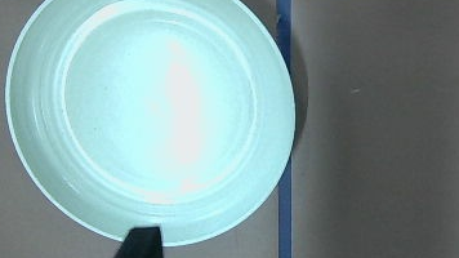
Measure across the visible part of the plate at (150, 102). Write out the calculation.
True span ≈ 19.6 cm
Edges: (5, 88), (294, 118)
Apparent span = √((294 - 5)² + (118 - 88)²) = 291 px
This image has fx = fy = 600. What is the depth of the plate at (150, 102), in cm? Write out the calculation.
Distance from the camera = focal length × true span / apparent span = 600 × 19.6 / 291 = 40.4 cm
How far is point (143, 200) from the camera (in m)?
0.439
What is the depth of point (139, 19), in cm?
40.8
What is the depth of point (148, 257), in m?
0.130
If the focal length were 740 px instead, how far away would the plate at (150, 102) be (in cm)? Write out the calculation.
Distance from the camera = focal length × true span / apparent span = 740 × 19.6 / 291 = 49.8 cm
